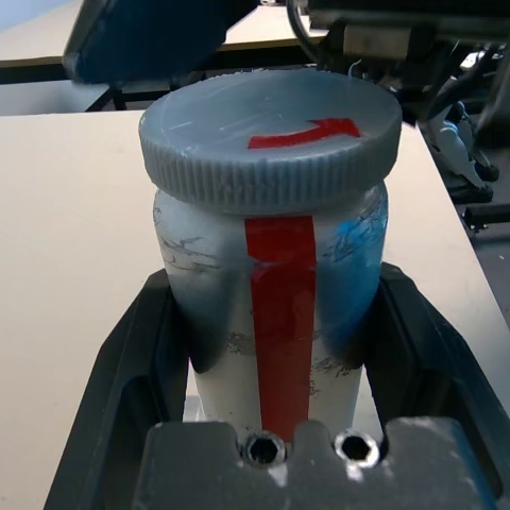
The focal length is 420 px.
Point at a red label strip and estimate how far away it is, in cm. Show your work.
Position in the image: (282, 320)
Edge pixels: (255, 331), (313, 326)
Apparent size = √((313 − 255)² + (331 − 326)²) = 58 px
Real size ≈ 1.4 cm
Distance = focal length × real size ÷ apparent size = 420 × 1.4 ÷ 58 = 10.1 cm
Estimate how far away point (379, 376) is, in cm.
10.8
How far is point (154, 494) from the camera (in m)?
0.06
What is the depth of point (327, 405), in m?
0.12
